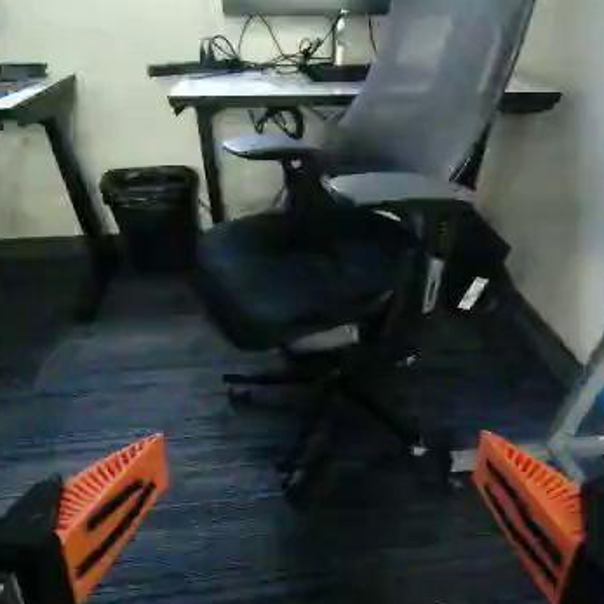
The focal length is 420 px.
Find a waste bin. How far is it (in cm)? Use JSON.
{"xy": [152, 227], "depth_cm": 177.5}
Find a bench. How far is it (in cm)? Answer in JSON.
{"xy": [244, 89], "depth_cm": 131.1}
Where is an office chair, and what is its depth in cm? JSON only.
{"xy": [439, 56], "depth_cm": 77.3}
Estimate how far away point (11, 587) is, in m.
0.10
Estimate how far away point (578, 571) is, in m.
0.11
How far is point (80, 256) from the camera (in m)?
2.01
